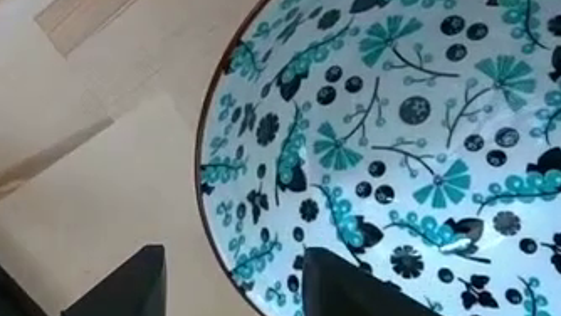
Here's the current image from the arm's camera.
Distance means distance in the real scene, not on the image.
Input: how far pixel <487, 311> from pixel <425, 163>
Tell me briefly.
Output: I get 4.8 centimetres.
Input: How do pixel <365, 138> and pixel <336, 273> compare, which is closer to the camera? Tell me briefly.
Output: Pixel <336, 273> is closer.
Input: How far is pixel <313, 152> from where the picture was taken? Tell me briefly.
Output: 18.1 centimetres or so.
Input: how far between pixel <491, 256> and pixel <336, 273>
Tell me briefly.
Output: It's about 9.9 centimetres.
Input: How far is pixel <365, 138> located from pixel <2, 46>? Tell me briefly.
Output: 12.9 centimetres or so.
Input: Tell me the distance from the viewpoint to pixel <425, 163>. Tell me briefly.
Output: I'd say 18.4 centimetres.
